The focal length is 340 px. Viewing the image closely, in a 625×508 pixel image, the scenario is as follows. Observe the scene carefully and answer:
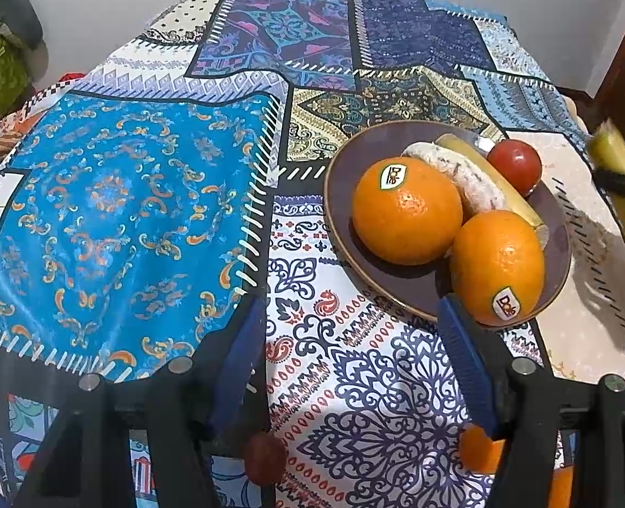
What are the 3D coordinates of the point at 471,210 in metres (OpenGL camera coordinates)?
(0.097, 0.025, -0.187)

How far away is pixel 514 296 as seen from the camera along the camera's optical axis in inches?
5.32

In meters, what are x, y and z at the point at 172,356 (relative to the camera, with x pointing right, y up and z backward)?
(-0.080, -0.059, -0.172)

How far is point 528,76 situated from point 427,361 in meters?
0.455

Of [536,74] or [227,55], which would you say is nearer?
[227,55]

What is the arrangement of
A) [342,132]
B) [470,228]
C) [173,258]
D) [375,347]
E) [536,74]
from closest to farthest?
[470,228] → [375,347] → [173,258] → [342,132] → [536,74]

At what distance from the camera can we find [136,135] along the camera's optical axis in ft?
0.799

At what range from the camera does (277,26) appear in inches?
14.28

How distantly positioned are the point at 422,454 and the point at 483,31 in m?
0.570

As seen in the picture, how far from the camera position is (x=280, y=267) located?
0.653 ft

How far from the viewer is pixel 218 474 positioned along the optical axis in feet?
0.453

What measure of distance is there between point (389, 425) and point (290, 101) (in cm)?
28.6

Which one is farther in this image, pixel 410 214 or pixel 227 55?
pixel 227 55

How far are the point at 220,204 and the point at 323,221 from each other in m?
0.072

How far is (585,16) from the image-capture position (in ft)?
3.213

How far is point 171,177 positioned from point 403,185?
0.549 feet

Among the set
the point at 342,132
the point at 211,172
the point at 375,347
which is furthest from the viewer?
the point at 342,132

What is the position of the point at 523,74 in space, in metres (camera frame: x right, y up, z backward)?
(0.310, 0.262, -0.371)

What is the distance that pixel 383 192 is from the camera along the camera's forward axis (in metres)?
0.170

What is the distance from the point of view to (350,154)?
0.240 metres

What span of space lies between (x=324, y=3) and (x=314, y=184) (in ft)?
1.234

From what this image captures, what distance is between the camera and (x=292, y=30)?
0.372 meters

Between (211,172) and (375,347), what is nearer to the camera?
(375,347)
